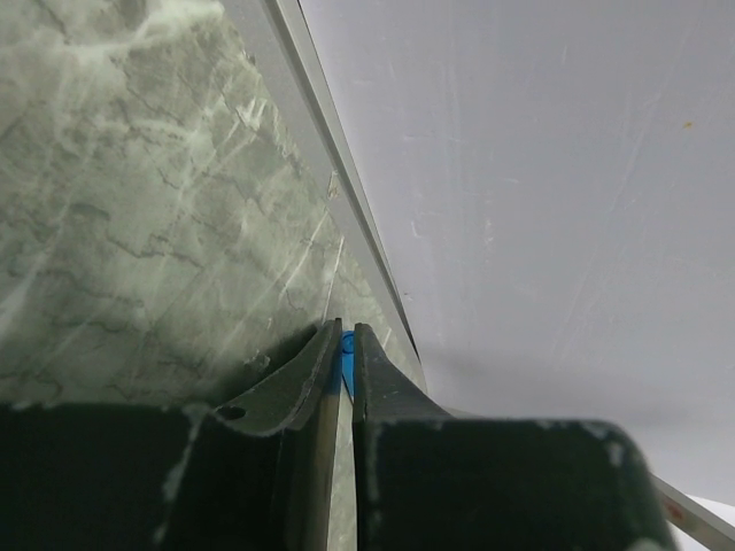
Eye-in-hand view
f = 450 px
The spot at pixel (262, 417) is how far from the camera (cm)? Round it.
7
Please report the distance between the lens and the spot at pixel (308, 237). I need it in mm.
132
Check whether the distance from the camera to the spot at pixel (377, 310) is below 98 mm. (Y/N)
N
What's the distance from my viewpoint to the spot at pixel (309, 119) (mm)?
160
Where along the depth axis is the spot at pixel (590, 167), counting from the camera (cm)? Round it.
17
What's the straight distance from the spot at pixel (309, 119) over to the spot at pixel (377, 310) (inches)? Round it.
4
